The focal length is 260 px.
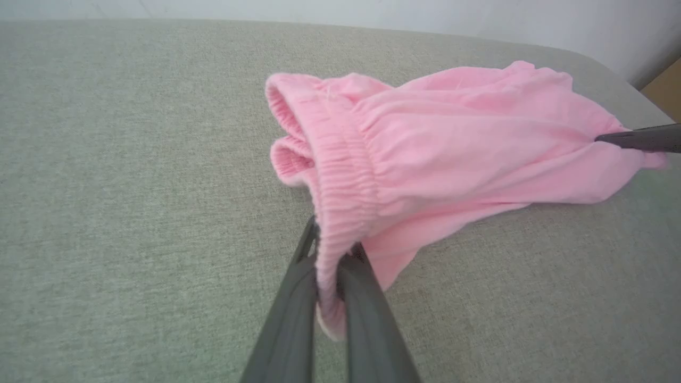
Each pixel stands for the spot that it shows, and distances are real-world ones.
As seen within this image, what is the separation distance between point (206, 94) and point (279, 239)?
128 mm

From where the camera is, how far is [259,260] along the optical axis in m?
0.133

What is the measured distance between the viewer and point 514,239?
0.168 meters

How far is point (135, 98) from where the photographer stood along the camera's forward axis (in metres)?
0.183

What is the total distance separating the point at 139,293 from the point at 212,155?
83mm

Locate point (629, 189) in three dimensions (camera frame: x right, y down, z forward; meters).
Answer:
(0.258, 0.003, 0.221)

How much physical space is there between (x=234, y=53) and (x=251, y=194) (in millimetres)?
159

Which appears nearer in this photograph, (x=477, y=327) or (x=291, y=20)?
(x=477, y=327)

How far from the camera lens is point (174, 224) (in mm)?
135

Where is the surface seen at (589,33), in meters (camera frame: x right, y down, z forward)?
(0.606, -0.369, 0.599)

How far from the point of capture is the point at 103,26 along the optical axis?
24.2 centimetres

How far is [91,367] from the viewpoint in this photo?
101 mm

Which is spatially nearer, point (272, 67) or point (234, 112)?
point (234, 112)

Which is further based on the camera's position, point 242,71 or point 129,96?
point 242,71

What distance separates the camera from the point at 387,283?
0.139 m

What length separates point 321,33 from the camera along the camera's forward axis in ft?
0.988

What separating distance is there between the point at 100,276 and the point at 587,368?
0.254 m
